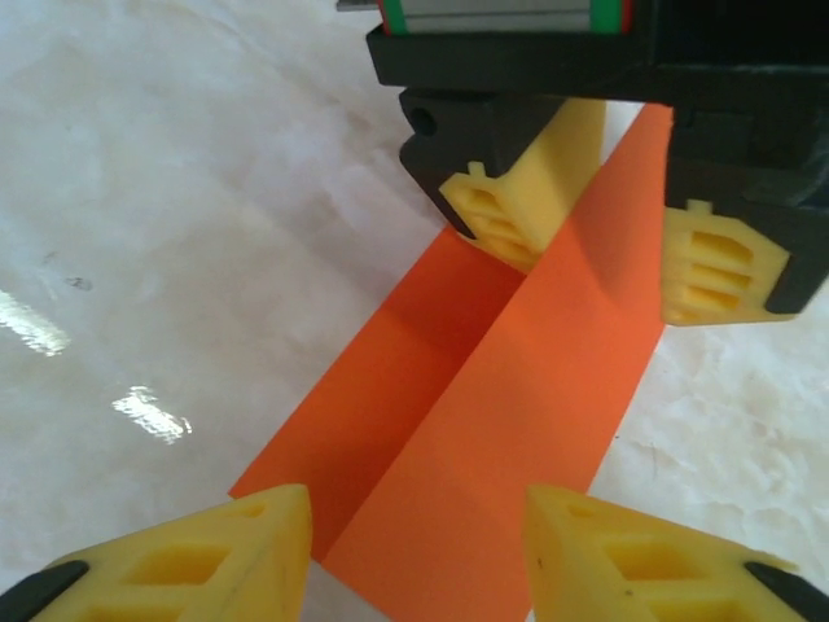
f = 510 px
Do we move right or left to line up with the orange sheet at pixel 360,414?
Left.
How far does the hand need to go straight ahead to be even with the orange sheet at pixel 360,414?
5.6 cm.
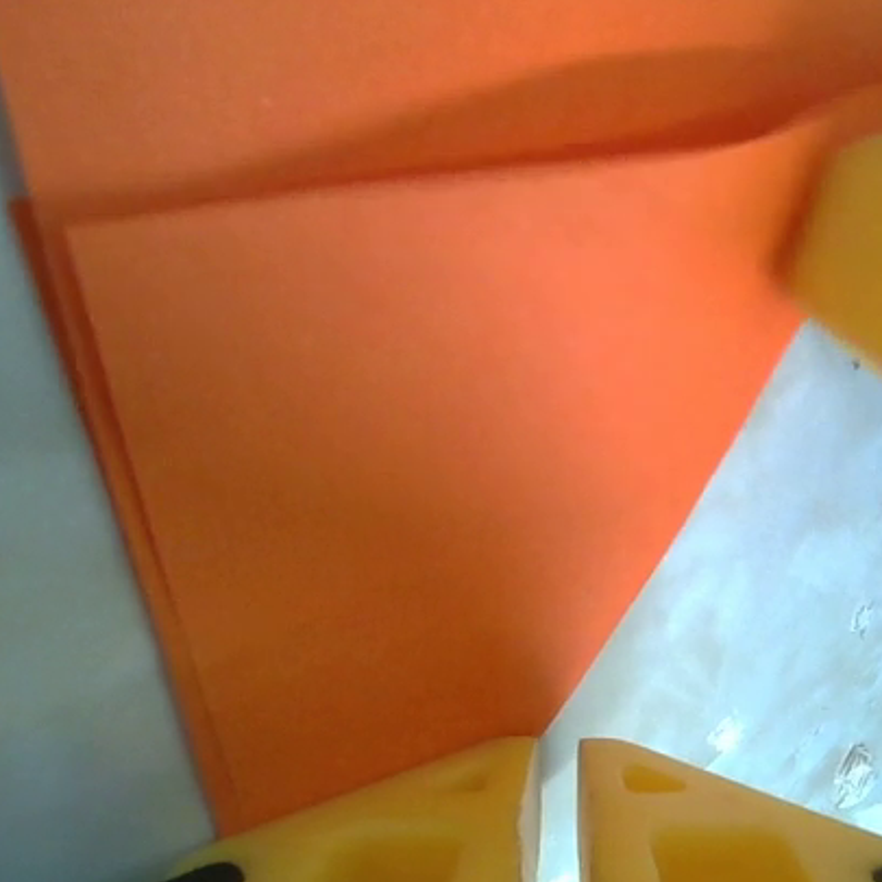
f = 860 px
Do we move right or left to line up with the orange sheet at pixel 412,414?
Left.
